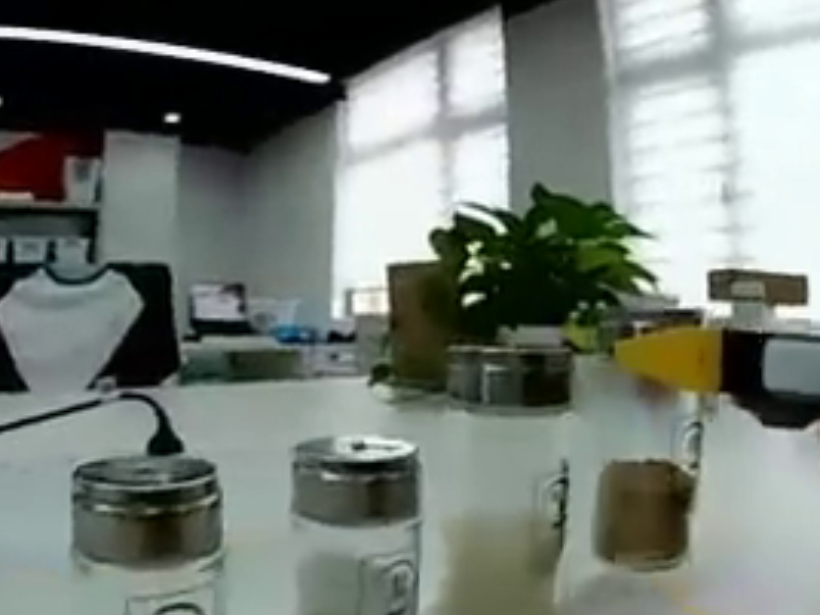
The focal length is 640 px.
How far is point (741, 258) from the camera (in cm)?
208.9
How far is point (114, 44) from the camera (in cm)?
331.1
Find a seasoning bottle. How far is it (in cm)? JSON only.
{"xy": [500, 518], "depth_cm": 24.4}
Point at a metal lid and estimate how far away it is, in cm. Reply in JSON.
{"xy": [353, 481], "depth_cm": 20.4}
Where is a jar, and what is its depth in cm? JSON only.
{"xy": [148, 527], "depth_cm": 15.8}
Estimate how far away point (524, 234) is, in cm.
101.0
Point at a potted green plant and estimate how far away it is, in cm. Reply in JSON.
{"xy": [536, 273], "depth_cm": 97.5}
